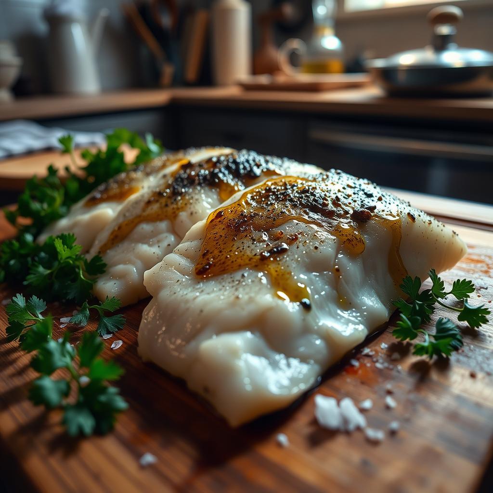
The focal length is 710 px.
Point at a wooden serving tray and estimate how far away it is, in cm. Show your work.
Location: (304, 82)
Opposite edges: (239, 84), (370, 80)
Size in the image = √((370 − 239)² + (84 − 80)²) = 131 px
True size ≈ 30.0 cm
Distance from the camera = focal length × true size ÷ size in the image = 710 × 30.0 ÷ 131 = 162.6 cm
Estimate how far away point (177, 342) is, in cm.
60.2
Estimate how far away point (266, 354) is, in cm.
57.9
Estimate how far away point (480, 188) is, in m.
1.214
